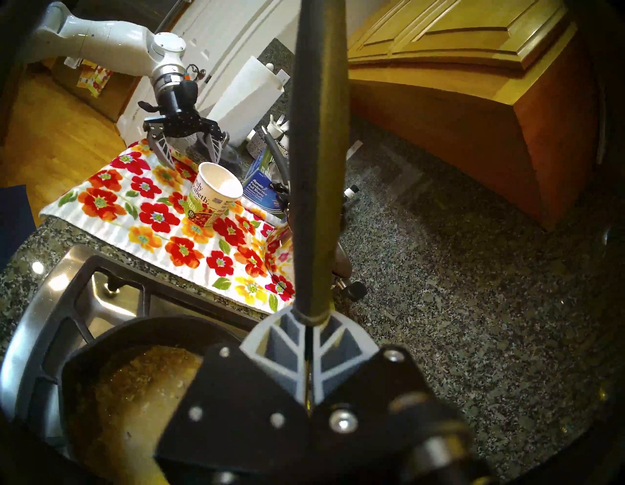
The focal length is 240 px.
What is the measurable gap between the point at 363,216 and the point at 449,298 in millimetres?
407

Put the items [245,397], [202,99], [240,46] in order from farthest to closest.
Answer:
[202,99], [240,46], [245,397]

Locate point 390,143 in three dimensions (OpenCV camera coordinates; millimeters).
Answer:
(321, -382, 905)

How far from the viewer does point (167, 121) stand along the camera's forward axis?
40.6cm

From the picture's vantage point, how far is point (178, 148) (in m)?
0.571

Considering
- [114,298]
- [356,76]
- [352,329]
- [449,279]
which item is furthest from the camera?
[356,76]

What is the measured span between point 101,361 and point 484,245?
1.945 ft

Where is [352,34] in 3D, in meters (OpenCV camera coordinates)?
(0.250, -1.174, 1.194)

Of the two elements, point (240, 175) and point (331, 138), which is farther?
point (240, 175)

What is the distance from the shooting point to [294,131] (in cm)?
6.7

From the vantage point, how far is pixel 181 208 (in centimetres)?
43.6

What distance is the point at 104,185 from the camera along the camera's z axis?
1.080 feet

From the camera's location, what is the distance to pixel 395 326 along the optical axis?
0.509m

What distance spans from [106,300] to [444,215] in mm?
657

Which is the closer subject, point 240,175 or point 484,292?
point 484,292

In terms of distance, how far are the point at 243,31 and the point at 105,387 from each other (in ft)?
5.732

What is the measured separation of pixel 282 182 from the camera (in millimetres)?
670

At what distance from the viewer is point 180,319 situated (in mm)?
166

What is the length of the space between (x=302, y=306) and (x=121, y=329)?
0.128 m

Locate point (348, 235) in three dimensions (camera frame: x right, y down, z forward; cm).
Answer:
(13.6, -1.7, 80.8)

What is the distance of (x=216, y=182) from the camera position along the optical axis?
45.1 cm

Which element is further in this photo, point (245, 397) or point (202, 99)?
point (202, 99)

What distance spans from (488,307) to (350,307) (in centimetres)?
33.1
